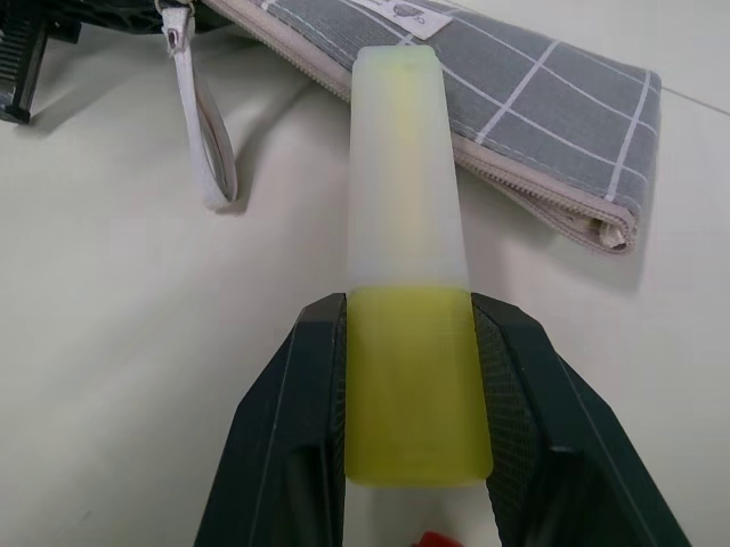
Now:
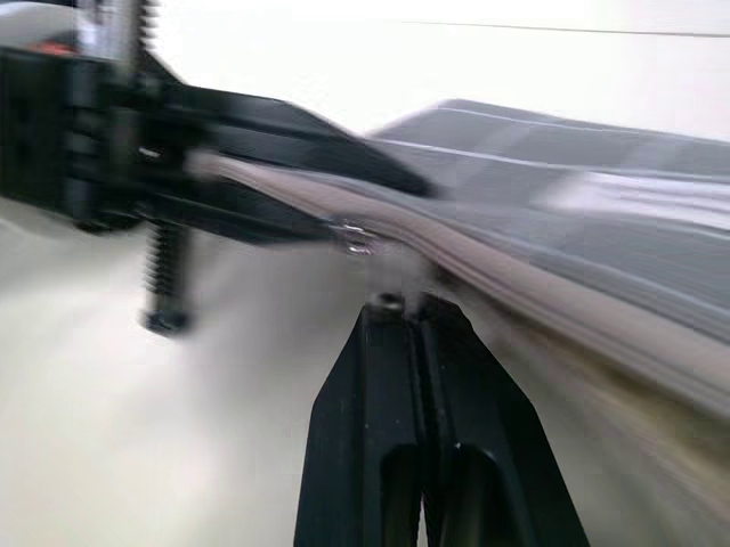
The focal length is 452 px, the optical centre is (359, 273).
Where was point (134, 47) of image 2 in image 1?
out of view
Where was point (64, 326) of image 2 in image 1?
out of view
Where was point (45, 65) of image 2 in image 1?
out of view
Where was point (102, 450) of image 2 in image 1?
out of view
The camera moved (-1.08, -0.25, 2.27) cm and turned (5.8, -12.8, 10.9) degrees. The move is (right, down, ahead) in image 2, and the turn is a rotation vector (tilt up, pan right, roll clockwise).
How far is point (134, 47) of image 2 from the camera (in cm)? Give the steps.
Match in image 1: out of view, so can't triangulate
Estimated depth ~ 10.2 cm
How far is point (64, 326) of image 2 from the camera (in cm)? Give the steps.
Match in image 1: out of view, so can't triangulate
Estimated depth ~ 17.0 cm
